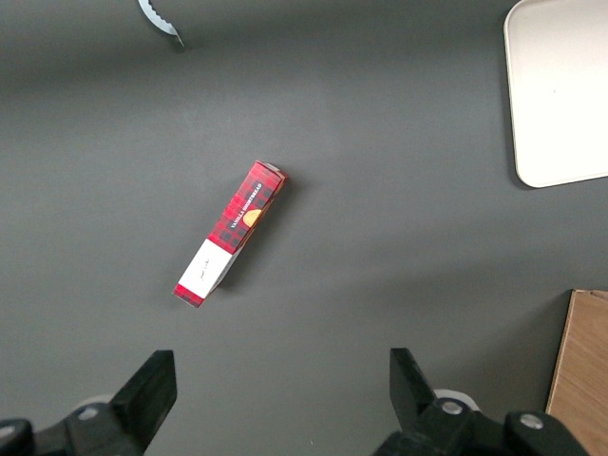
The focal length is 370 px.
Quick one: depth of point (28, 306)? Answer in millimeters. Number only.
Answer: 572
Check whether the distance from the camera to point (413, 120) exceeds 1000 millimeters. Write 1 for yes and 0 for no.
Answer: 0
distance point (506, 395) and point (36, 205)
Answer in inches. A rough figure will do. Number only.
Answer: 31
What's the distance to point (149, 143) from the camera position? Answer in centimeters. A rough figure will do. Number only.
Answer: 53
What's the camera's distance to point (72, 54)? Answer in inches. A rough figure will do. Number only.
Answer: 20
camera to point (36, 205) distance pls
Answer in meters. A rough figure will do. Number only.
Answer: 0.55
